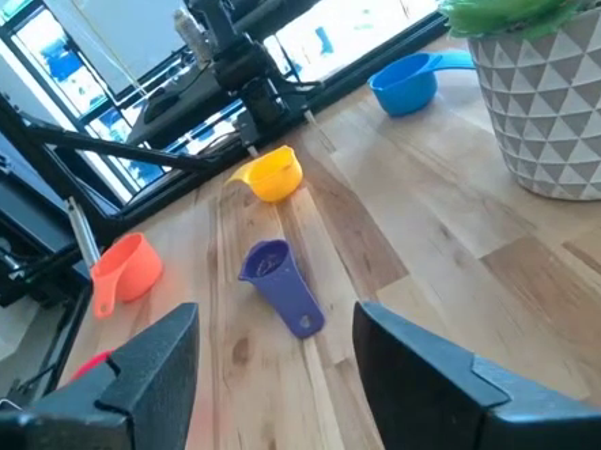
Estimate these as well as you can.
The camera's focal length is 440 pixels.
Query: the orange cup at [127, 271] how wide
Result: It measures about 3.7 in.
